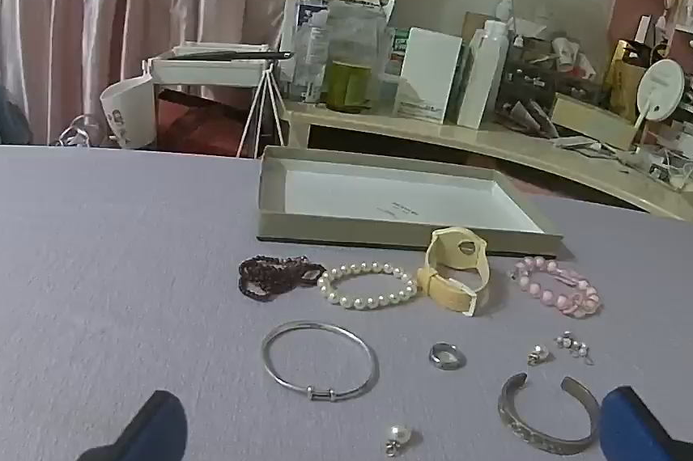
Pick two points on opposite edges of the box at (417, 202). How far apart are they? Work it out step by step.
Real size ≈ 31.0 cm
Endpoints: (258, 192), (537, 211)
Size in the image = √((537 − 258)² + (211 − 192)²) = 280 px
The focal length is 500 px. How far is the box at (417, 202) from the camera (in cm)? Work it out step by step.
Depth = focal length × real size ÷ size in the image = 500 × 31.0 ÷ 280 = 55.4 cm
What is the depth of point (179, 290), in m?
0.332
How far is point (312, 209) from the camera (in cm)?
49.2
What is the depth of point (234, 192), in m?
0.497
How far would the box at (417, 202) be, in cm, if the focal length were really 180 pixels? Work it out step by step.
Depth = focal length × real size ÷ size in the image = 180 × 31.0 ÷ 280 = 19.9 cm
